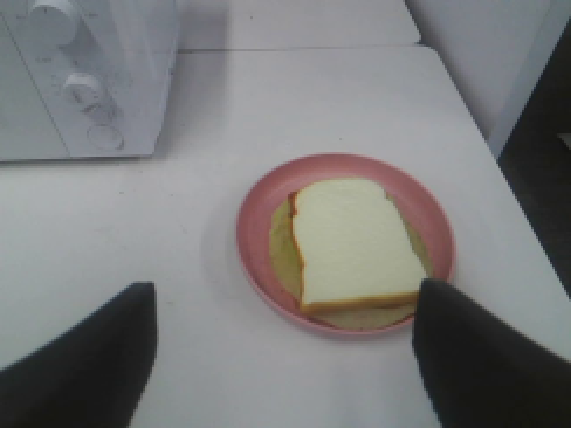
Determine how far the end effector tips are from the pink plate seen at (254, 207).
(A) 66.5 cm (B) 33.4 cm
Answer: (B)
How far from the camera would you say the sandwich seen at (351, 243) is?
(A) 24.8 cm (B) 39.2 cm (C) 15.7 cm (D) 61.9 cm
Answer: (B)
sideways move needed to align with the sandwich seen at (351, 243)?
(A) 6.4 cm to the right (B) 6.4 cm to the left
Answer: (A)
